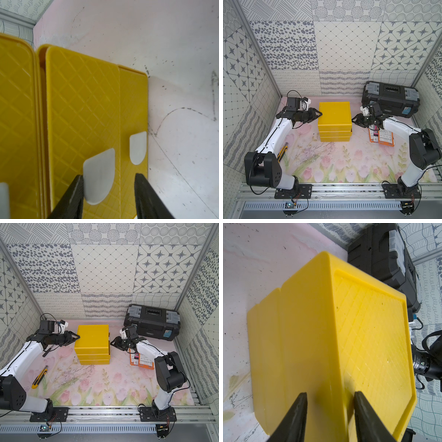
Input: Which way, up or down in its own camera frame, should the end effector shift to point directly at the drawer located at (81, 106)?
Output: That's a move up.
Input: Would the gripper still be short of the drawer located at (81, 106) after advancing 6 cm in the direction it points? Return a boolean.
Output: False
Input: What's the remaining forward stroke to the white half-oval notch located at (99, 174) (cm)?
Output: 1.0 cm.
